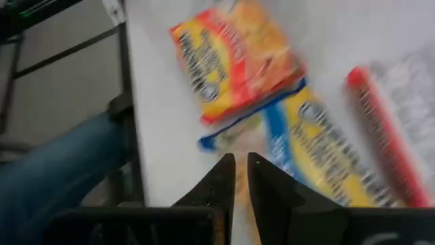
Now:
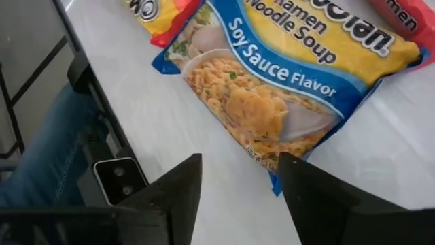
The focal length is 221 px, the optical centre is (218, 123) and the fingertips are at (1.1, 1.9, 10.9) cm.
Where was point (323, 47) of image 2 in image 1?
[341, 190]
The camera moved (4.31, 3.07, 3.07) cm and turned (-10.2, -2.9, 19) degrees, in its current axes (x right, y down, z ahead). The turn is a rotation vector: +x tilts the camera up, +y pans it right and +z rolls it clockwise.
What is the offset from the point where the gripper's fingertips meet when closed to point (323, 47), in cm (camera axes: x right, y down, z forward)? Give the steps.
Match in image 1: (341, 190)
Lens distortion: small
Without the rotation = (341, 190) rotated by (10.2, 2.9, -19) degrees = (362, 106)
Shift in y = 106 − 47 = 59 px
Pixels from centre = 106 − 123 = -17 px
Depth = (focal length × move down − pixels from centre × move ahead) ÷ shift = (221 × 3.07 − (-17) × 3.07) ÷ 59 = (678.47 − (-52.19)) ÷ 59 = 730.66 ÷ 59 = 12.4 cm
Right of the camera = (x − centre x) × depth ÷ focal length = (323 − 218) × 12.4 ÷ 221 = 5.9 cm
Down from the camera = (y − centre y) × depth ÷ focal length = (47 − 123) × 12.4 ÷ 221 = -4.3 cm
Offset = (right, down, depth) − fingertips = (5.9, -4.3, 12.4) − (1.1, 1.9, 10.9) = (4.8, -6.2, 1.5) cm
Between the fingers? no
